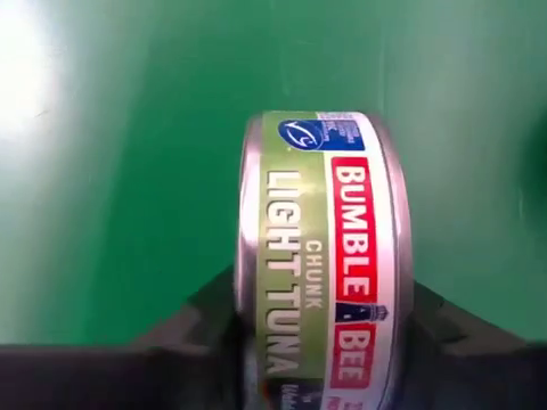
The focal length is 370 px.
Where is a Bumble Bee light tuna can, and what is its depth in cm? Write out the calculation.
Location: (323, 246)
Edges: (236, 260), (411, 260)
Size in the image = 411 - 236 = 175 px
True size: about 3.5 cm
Depth = focal length * true size / size in the image = 370 * 3.5 / 175 = 7.4 cm
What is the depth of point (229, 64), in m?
0.18
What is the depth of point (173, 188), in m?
0.18
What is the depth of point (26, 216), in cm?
19.5
